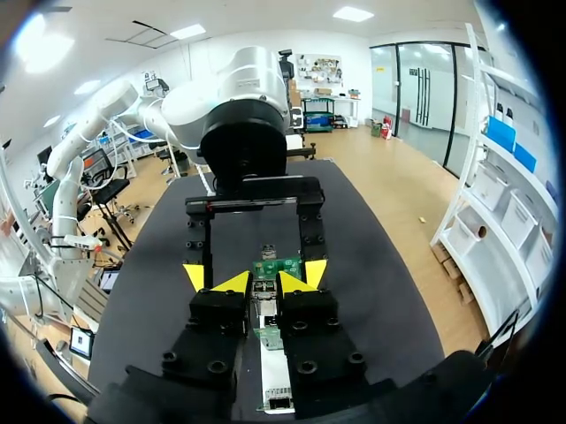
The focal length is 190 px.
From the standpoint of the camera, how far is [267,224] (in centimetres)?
45.7

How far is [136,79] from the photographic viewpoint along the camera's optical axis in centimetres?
260.5

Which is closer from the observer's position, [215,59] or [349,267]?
[349,267]

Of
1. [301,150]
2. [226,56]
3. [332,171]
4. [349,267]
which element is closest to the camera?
[349,267]

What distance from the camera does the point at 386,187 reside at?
1.78 meters

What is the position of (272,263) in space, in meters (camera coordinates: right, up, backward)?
(0.001, -0.061, -0.192)

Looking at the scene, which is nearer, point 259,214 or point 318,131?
point 259,214

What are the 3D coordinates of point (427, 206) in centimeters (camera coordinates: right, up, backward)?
(163.1, 0.0, -145.5)

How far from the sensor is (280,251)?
38.7cm

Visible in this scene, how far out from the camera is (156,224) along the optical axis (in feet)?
1.62

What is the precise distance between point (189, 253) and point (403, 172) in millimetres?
2662

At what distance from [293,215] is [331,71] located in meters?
4.11

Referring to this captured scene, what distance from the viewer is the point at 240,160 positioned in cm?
14.2

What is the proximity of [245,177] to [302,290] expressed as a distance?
0.11 m

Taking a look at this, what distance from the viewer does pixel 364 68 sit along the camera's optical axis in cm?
302.0

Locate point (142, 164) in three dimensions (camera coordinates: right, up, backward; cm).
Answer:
(-292.1, 94.3, -343.7)

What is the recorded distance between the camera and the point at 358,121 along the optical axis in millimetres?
3828

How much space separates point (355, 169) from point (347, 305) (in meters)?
2.21

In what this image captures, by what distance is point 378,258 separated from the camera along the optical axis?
0.33m

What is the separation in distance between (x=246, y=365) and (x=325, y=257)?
0.722 feet

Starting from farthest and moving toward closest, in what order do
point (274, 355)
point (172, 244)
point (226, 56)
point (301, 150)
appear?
point (226, 56)
point (301, 150)
point (172, 244)
point (274, 355)

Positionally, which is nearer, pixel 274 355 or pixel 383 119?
pixel 274 355

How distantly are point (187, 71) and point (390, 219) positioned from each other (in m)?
4.11
